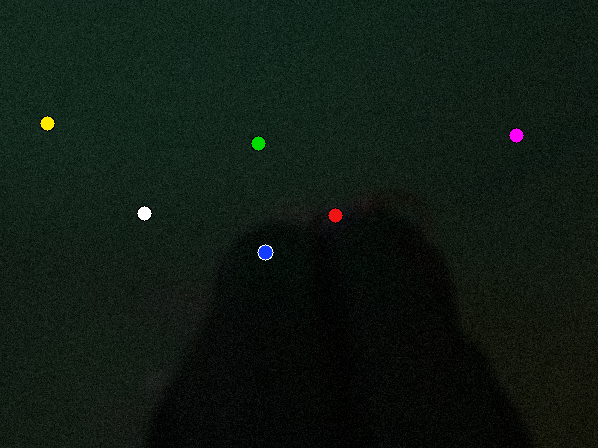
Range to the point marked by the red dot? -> 9.8 cm
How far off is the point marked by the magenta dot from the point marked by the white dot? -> 8.2 cm
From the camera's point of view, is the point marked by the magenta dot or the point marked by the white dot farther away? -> the point marked by the white dot
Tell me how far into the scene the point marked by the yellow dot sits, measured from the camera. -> 16.1 cm
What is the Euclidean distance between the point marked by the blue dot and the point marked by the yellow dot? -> 9.7 cm
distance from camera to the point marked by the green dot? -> 13.4 cm
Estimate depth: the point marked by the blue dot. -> 8.5 cm
